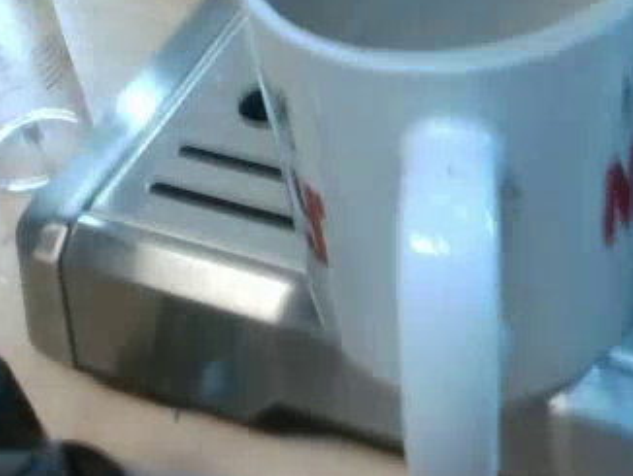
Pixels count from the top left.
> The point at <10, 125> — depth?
about 40.3 cm
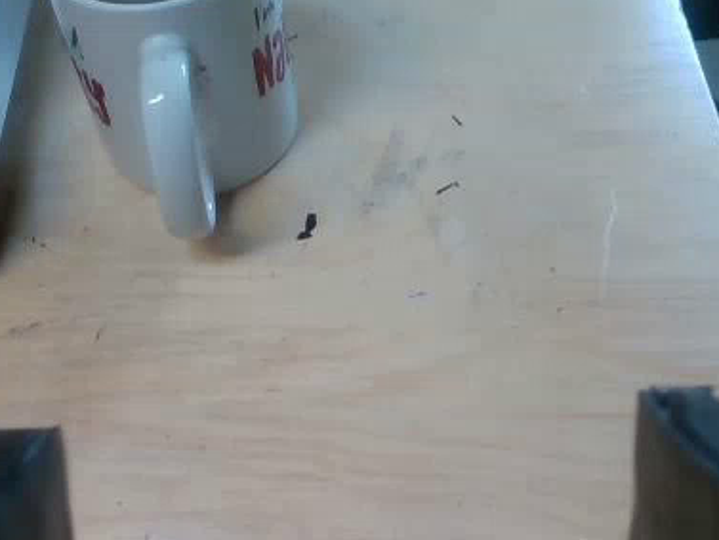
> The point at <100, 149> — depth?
about 47.4 cm
